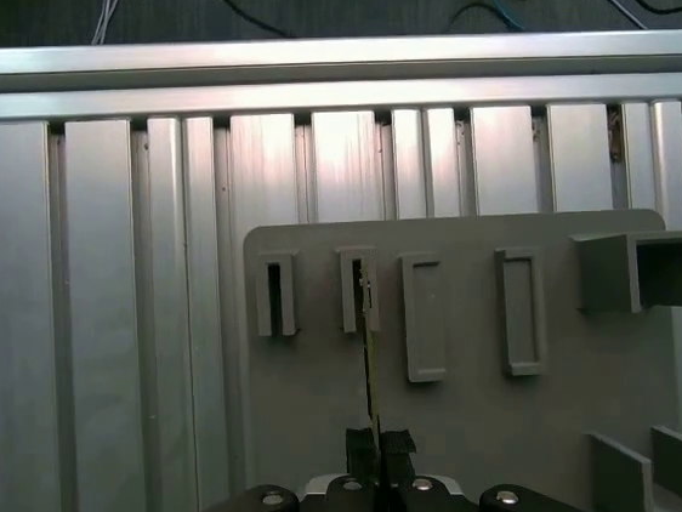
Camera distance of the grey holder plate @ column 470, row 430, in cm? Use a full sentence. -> The distance from the camera to the grey holder plate @ column 470, row 430 is 22.5 cm.
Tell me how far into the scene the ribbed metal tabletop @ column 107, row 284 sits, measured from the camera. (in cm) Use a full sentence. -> The camera is separated from the ribbed metal tabletop @ column 107, row 284 by 23.2 cm.
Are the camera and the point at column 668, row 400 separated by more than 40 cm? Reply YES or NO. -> NO
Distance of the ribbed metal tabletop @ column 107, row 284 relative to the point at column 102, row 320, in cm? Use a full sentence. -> As the crow flies, the point at column 102, row 320 to the ribbed metal tabletop @ column 107, row 284 is 1.8 cm.
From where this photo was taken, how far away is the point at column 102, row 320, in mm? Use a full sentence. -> The distance between the lens and the point at column 102, row 320 is 230 mm.
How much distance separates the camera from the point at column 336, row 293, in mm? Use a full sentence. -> From the viewpoint of this photo, the point at column 336, row 293 is 226 mm away.
